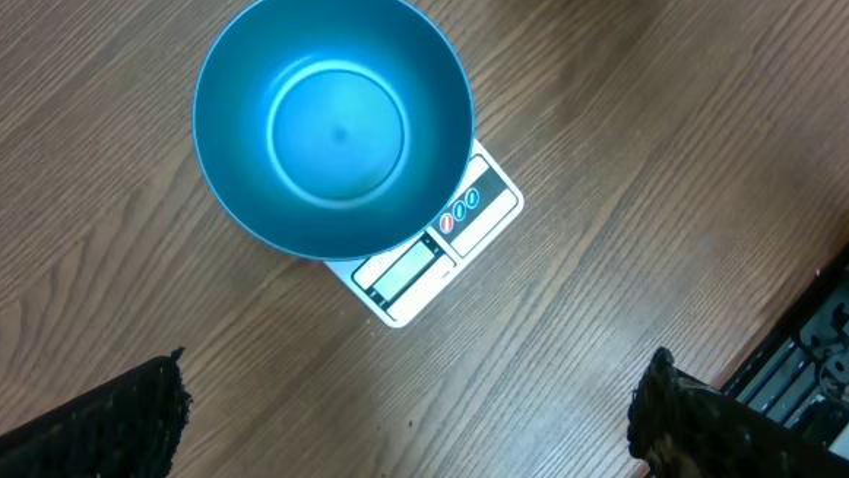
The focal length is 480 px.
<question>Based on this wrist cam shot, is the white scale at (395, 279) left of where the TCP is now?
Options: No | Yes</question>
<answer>Yes</answer>
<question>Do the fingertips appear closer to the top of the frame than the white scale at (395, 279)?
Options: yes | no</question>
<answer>no</answer>
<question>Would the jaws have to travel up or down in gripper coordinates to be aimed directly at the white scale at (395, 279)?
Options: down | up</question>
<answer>down</answer>
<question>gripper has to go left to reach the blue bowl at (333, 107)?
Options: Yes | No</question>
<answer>Yes</answer>
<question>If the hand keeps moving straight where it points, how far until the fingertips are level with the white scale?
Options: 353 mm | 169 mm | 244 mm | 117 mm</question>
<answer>244 mm</answer>
